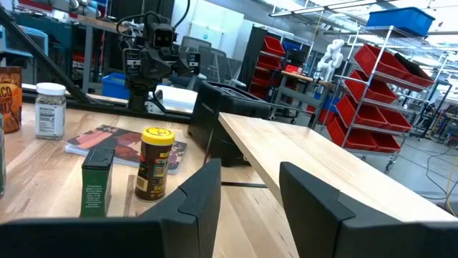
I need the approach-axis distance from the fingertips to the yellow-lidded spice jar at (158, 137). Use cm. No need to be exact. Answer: That'd be 21 centimeters.
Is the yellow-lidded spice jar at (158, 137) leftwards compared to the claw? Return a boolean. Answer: true
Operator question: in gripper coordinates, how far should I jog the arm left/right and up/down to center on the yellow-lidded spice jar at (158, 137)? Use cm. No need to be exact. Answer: Move the gripper 12 centimeters to the left and 7 centimeters down.
